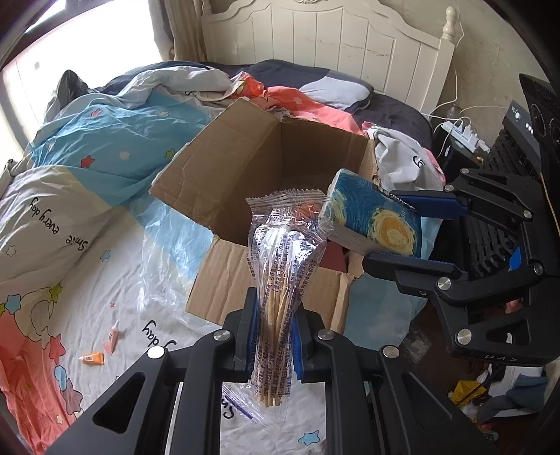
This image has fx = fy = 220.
<question>Depth to the spot at pixel (393, 257), please.
A) 18.5 centimetres B) 9.9 centimetres</question>
<answer>B</answer>
<question>Which is closer: the spot at pixel (150, 354), the spot at pixel (412, 255)?
A) the spot at pixel (412, 255) B) the spot at pixel (150, 354)</question>
<answer>B</answer>
<question>farther from camera: the spot at pixel (327, 120) than the spot at pixel (282, 354)?
A) No B) Yes</question>
<answer>B</answer>
<question>Guess how far the spot at pixel (206, 79) is from the lens.
A) 88.9 centimetres B) 45.8 centimetres</question>
<answer>B</answer>
<question>What distance separates the spot at pixel (289, 88) from the camera?
A) 56.3 centimetres B) 80.7 centimetres</question>
<answer>A</answer>
<question>How far off is the spot at pixel (206, 79) from the spot at pixel (289, 88)?
A) 16.1 centimetres B) 26.4 centimetres</question>
<answer>B</answer>
<question>Please compute the straight-line distance between the spot at pixel (282, 354) and the spot at pixel (327, 120).
A) 62.8 centimetres B) 32.5 centimetres</question>
<answer>A</answer>
